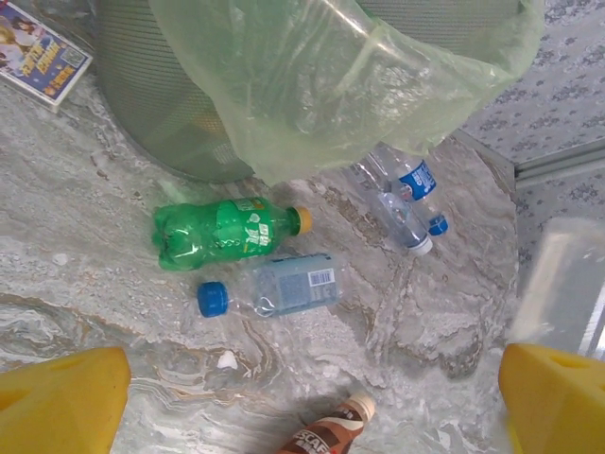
Tell me the horizontal and vertical moves to align the end effector with the brown bottle near (331,435). No need to be exact.
0.02 m right; 0.28 m down
to reach the blue-capped bottle near (274,288) do the jaws go right?
no
Looking at the image, is the green bottle near (222,230) situated on the gripper's left or right?
left
Would moving the gripper 0.08 m in its pointing direction leave it still before the brown bottle near (331,435)?
yes
How much does the wrist need to advance for the fingertips to be even with the green bottle near (222,230)? No need to be exact.
0.23 m
depth from camera for the blue-capped bottle near (274,288)
No need to be exact.
0.36 m
